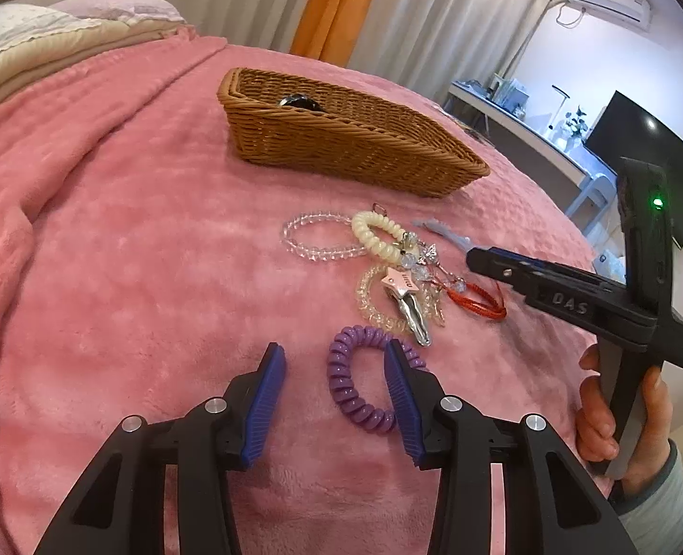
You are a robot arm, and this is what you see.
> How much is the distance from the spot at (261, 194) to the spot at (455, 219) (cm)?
The distance is about 20.1 cm.
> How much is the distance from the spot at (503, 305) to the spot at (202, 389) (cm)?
The distance is about 21.5 cm.
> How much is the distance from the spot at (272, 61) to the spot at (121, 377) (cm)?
The distance is about 98.9 cm.
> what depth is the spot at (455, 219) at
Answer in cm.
The depth is 29.0 cm.
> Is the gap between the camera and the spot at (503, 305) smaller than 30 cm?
Yes.
